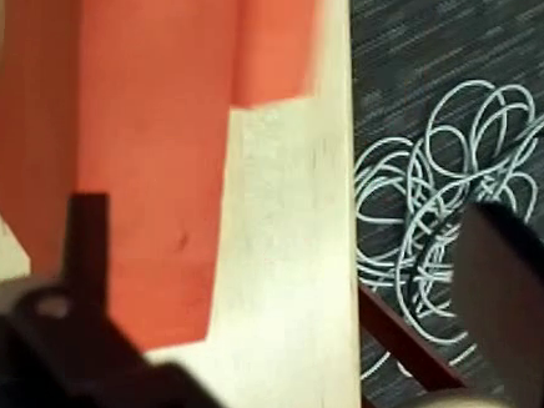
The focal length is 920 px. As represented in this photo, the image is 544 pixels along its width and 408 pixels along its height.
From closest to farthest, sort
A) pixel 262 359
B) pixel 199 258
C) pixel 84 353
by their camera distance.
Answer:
pixel 84 353
pixel 199 258
pixel 262 359

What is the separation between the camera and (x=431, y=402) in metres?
1.050

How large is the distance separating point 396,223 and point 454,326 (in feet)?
1.183

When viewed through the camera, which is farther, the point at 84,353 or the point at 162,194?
the point at 162,194

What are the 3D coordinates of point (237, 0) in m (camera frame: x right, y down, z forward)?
(-0.007, -0.043, 0.194)

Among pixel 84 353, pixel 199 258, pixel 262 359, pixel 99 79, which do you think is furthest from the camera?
pixel 262 359

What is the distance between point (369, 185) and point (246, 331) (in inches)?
59.18

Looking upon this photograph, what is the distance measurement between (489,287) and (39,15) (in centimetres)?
11.5

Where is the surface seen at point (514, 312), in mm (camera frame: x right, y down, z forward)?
(38, 17, 156)

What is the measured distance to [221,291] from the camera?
37.8 cm

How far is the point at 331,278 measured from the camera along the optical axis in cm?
40.7

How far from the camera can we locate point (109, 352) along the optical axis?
110 millimetres

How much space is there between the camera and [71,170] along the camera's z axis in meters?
0.196

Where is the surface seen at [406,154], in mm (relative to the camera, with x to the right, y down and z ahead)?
(263, -102, 1899)

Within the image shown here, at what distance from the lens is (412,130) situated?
1886 millimetres

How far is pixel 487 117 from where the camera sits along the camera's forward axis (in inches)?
78.19

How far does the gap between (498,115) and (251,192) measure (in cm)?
171.3

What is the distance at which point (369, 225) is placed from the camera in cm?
192.3

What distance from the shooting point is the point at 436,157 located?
1.952 m

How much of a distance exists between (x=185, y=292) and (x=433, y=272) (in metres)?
1.899

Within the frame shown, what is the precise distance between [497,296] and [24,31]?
0.422ft

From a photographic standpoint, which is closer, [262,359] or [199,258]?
[199,258]
